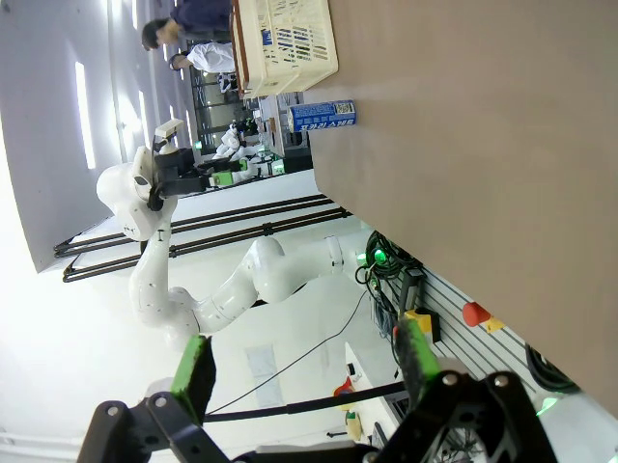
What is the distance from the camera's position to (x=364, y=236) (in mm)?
1063

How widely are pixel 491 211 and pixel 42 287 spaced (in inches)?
93.31

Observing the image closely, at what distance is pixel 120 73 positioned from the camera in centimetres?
354.6

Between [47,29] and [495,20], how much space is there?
3.14 meters

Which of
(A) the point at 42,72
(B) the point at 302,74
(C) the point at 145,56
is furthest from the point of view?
(C) the point at 145,56

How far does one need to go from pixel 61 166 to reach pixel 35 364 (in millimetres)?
1527

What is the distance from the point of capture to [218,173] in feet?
2.09

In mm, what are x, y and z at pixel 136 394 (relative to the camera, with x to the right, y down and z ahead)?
(-1201, 1097, 2053)

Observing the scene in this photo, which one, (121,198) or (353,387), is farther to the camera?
(353,387)

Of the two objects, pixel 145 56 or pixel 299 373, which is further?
pixel 145 56

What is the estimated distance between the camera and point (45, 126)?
1.98 m

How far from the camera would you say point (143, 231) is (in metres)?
0.70

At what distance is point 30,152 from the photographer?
70.02 inches

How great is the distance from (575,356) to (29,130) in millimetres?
2779

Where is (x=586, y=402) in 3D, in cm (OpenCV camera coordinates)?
(36.0, 21.4, 30.9)

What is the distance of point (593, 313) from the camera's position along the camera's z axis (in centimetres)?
21.7

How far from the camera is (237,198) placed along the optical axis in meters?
1.98

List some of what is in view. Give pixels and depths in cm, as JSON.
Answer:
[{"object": "can", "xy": [323, 116], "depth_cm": 66.0}]
